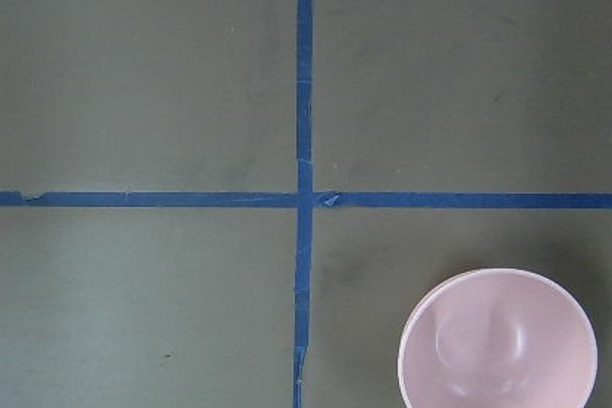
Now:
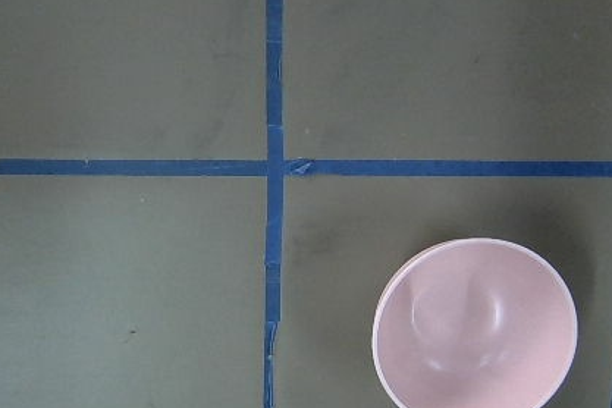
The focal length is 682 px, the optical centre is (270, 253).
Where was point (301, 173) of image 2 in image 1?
[329, 205]
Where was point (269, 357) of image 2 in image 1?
[298, 381]
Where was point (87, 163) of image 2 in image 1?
[127, 196]
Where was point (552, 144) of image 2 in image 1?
[571, 177]
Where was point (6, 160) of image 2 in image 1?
[52, 193]
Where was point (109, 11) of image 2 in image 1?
[150, 54]
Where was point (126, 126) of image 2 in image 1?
[165, 161]
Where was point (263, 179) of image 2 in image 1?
[293, 211]
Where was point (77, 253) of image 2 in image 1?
[116, 280]
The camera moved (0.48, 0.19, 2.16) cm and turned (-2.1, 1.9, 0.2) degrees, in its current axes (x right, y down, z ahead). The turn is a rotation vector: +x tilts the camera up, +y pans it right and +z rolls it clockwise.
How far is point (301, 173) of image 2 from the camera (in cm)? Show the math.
Same point in image 1: (329, 205)
Lens distortion: small
Without the rotation = (329, 205) rotated by (2.1, -1.9, -0.2) degrees = (306, 180)
Parallax in y = 180 − 173 = 7 px, too small to triangulate
Depth ≈ 43.3 cm
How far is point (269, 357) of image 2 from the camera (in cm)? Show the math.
Same point in image 1: (298, 381)
Lens distortion: small
Without the rotation = (298, 381) rotated by (2.1, -1.9, -0.2) degrees = (276, 355)
Parallax in x = 276 − 269 = 7 px, too small to triangulate
Depth ≈ 45.8 cm
